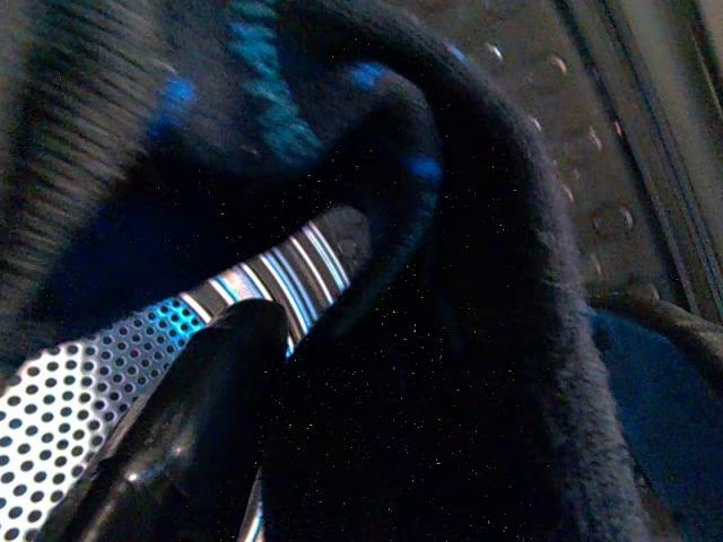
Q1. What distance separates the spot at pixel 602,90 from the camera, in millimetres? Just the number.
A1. 279

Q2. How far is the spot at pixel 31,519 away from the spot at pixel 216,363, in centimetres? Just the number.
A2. 42.4

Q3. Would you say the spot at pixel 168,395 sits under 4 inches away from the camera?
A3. Yes

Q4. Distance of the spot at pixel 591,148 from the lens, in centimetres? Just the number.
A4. 29.8

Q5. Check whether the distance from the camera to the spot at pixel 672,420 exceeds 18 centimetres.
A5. No

